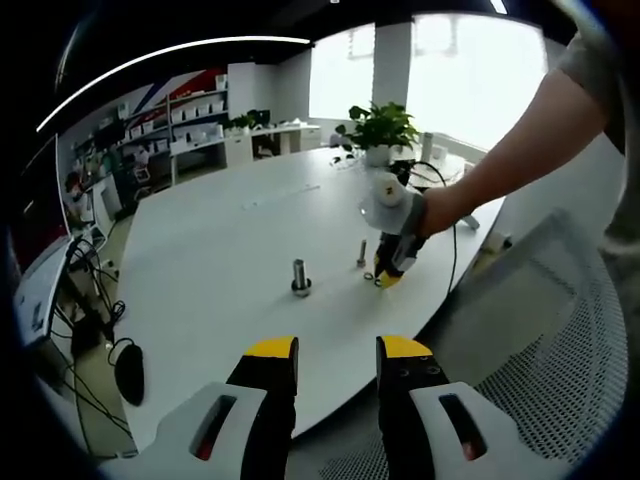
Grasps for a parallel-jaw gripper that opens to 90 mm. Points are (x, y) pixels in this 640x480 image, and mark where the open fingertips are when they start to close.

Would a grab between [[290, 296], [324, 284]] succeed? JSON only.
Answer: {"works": false, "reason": "misses"}

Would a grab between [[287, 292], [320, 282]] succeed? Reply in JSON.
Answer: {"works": false, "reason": "misses"}

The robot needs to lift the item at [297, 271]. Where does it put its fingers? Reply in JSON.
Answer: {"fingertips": [[281, 279], [318, 273]]}

